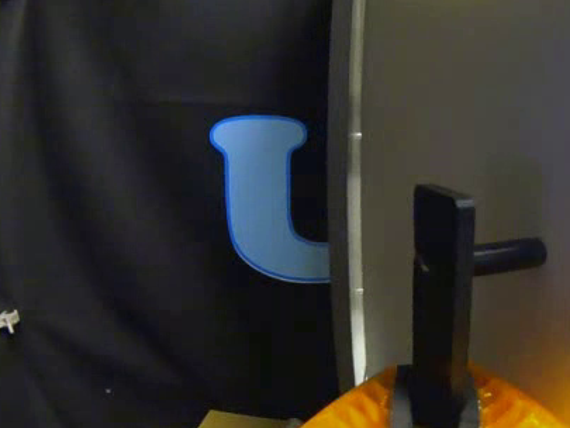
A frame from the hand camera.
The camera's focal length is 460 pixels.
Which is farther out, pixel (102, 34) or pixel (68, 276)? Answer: It would be pixel (68, 276).
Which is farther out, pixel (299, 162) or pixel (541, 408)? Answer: It would be pixel (299, 162).
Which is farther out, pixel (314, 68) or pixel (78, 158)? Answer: It would be pixel (78, 158).
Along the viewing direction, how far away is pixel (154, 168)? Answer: About 21.6 cm.
